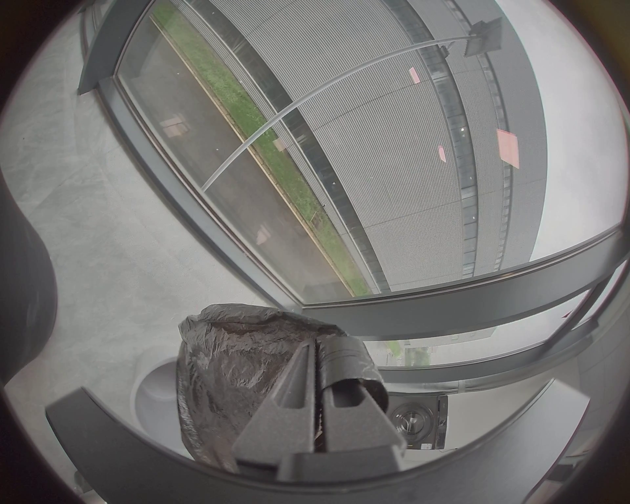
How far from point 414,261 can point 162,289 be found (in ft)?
2.655

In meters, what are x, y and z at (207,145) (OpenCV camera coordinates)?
(-0.301, -0.303, 0.378)

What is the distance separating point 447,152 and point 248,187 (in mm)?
550

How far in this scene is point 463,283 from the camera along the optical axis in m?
0.469

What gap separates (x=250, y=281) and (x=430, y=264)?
68.4 cm

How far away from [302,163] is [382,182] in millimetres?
205

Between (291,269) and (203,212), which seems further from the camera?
(291,269)

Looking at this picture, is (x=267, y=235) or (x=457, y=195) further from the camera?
(x=267, y=235)

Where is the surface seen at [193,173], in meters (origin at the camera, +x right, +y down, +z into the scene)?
(-0.396, -0.258, 0.447)

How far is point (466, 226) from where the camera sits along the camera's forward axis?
15.78 inches

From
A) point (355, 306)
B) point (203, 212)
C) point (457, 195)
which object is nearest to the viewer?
point (457, 195)

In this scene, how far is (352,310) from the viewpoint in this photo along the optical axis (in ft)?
2.198

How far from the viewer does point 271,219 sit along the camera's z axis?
55.0 cm

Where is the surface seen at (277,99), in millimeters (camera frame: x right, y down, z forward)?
(-85, -357, 305)

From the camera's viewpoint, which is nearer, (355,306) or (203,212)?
(203,212)

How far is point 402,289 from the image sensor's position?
603 mm

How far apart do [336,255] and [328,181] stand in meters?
0.268

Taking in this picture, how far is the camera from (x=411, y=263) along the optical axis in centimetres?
52.3

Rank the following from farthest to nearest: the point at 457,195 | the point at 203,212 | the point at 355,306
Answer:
the point at 355,306 > the point at 203,212 > the point at 457,195

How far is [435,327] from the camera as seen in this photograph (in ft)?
1.468

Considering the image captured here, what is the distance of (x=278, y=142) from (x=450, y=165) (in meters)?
0.433

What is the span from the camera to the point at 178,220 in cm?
45.3

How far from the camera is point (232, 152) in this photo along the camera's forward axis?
0.394 meters
